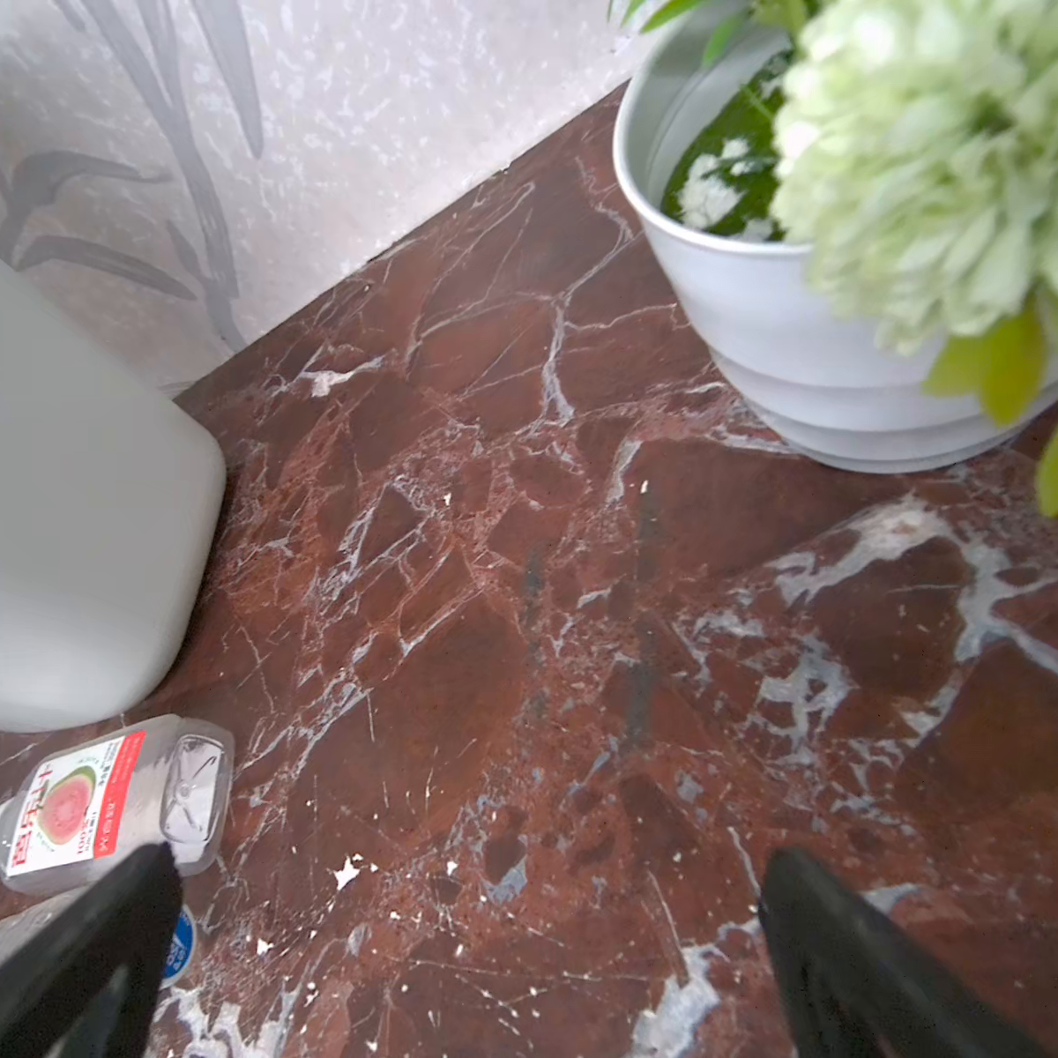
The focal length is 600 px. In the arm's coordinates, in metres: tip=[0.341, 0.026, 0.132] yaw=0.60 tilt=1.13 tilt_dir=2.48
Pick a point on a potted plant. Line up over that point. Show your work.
Potted plant: at (1050, 174)
Where the gripper would land: (672, 908)
Error right in the image ≈ 0.095 m
Error up in the image ≈ 0.059 m
Image right, in the arm's axes = (cos(yaw), sin(yaw)) = (cos(0.60), sin(0.60)) = (0.825, 0.565)
Image up, in the arm's axes = (-sin(yaw), cos(yaw)) = (-0.565, 0.825)
Move = error right × image right + error up × image up = 0.095 × (0.825, 0.565) + 0.059 × (-0.565, 0.825) = (0.045, 0.102) m
New position = tip + move = (0.341, 0.026) + (0.045, 0.102) = (0.386, 0.128) m
Distance to move = √(0.045² + 0.102²) = 0.111 m
Lined up to begin with (within 0.02 m)? 0.111 ≥ 0.02, so no
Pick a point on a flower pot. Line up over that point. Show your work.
Flower pot: at (838, 394)
Where the gripper would land: (672, 908)
Error right in the image ≈ 0.082 m
Error up in the image ≈ 0.104 m
Image right, in the arm's axes = (cos(yaw), sin(yaw)) = (cos(0.60), sin(0.60)) = (0.825, 0.565)
Image up, in the arm's axes = (-sin(yaw), cos(yaw)) = (-0.565, 0.825)
Move = error right × image right + error up × image up = 0.082 × (0.825, 0.565) + 0.104 × (-0.565, 0.825) = (0.009, 0.132) m
New position = tip + move = (0.341, 0.026) + (0.009, 0.132) = (0.350, 0.158) m
Distance to move = √(0.009² + 0.132²) = 0.132 m
Lined up to begin with (within 0.02 m)? 0.132 ≥ 0.02, so no
